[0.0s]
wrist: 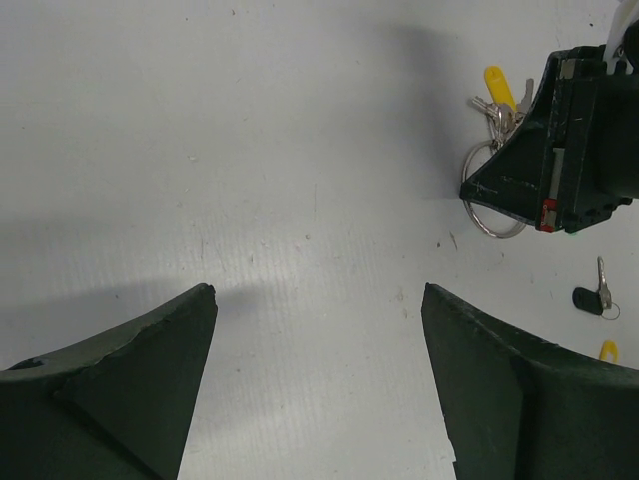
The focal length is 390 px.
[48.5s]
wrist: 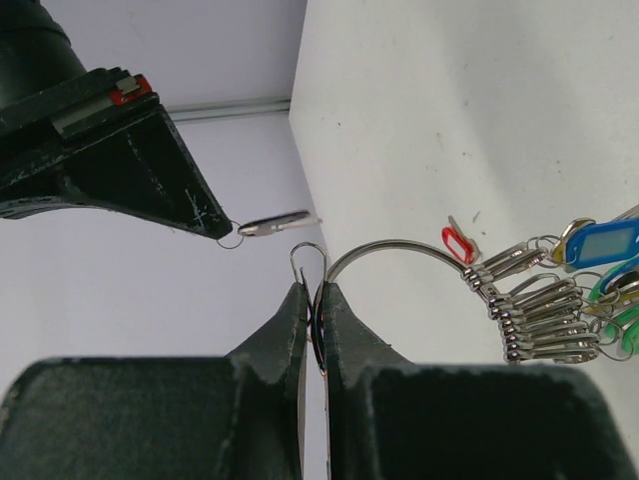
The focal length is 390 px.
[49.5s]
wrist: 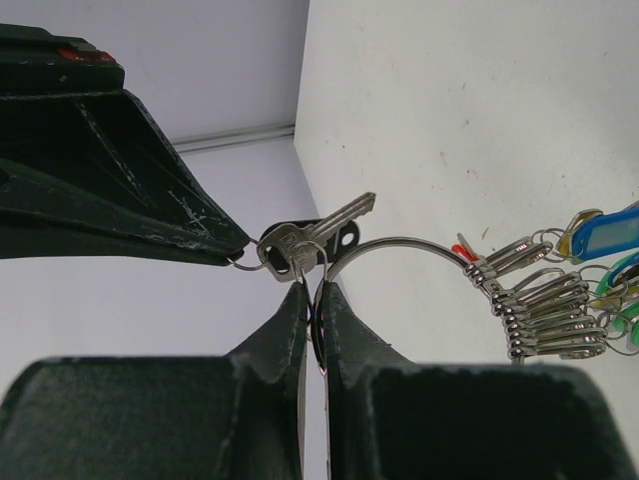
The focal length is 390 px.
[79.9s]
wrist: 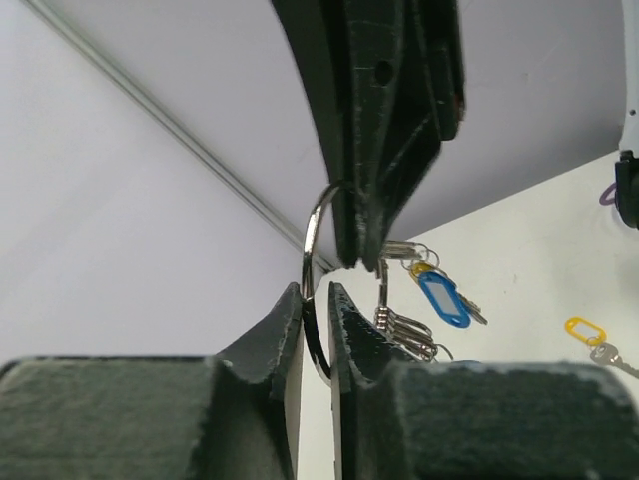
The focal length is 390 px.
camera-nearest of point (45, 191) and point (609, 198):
Point (609, 198).
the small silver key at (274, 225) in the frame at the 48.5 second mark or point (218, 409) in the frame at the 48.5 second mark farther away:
The small silver key at (274, 225) in the frame at the 48.5 second mark.
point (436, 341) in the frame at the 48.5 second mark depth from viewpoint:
45.5 centimetres.
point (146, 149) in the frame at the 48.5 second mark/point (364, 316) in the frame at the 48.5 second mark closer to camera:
Point (146, 149) in the frame at the 48.5 second mark.
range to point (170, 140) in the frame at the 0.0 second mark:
21.5 centimetres.
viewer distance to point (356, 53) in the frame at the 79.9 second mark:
15.0 centimetres.
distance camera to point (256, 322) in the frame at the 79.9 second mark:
90.8 centimetres.
